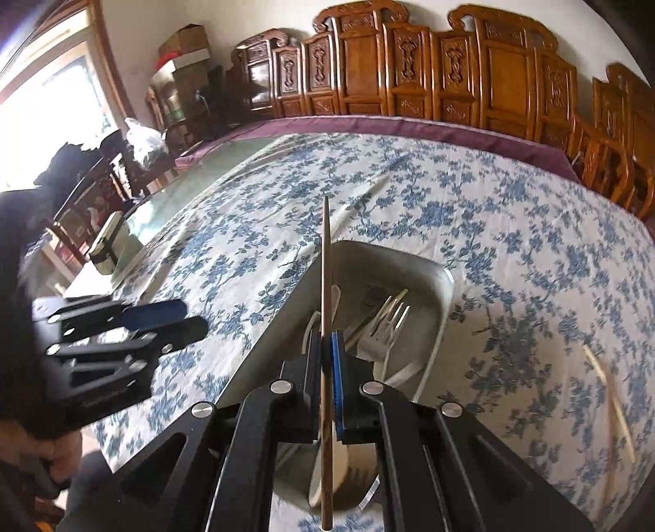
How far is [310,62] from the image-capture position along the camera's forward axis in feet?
3.316

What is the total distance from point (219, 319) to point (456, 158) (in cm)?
49.8

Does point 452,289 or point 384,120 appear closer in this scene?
point 452,289

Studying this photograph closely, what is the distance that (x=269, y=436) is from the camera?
2.31 inches

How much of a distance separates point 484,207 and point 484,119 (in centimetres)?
86.8

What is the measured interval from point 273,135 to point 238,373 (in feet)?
3.870

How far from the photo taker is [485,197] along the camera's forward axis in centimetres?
32.5

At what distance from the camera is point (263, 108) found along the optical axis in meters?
1.340

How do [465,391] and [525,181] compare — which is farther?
[525,181]

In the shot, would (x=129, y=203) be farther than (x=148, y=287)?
Yes

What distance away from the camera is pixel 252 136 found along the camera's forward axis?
1.130m

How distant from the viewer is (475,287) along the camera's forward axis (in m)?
0.233

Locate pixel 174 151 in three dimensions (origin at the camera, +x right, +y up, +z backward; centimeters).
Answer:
(-97.3, 80.2, -125.5)

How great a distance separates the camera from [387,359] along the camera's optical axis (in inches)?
7.99

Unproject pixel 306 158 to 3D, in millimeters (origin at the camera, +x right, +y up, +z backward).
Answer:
(-42, 259, -511)

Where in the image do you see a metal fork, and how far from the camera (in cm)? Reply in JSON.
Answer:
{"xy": [385, 327], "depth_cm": 22.2}

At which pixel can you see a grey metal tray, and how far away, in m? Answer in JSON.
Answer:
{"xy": [434, 270], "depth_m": 0.199}

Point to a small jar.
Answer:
[105, 246]

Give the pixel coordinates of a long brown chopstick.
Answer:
[326, 262]

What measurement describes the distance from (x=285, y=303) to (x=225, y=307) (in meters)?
0.118

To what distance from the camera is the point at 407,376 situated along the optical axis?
191mm
